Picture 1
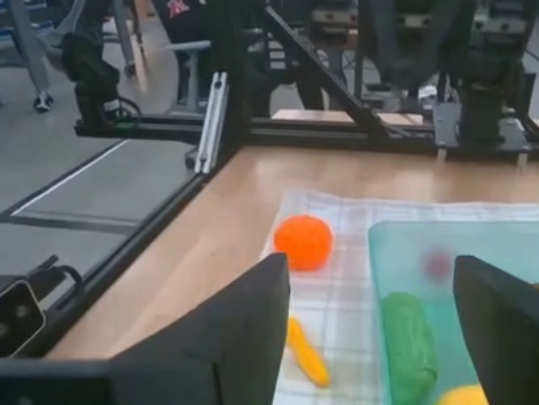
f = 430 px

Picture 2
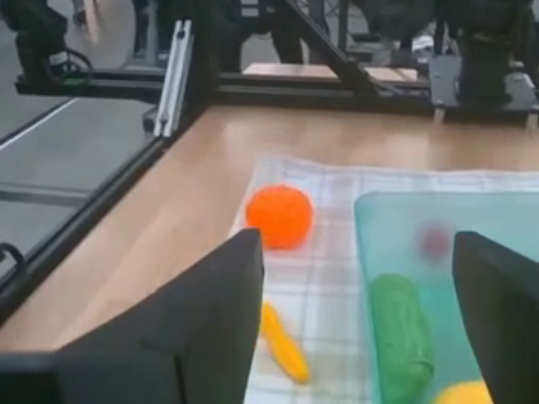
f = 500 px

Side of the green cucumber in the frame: right.
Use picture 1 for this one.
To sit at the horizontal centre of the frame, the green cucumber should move left.
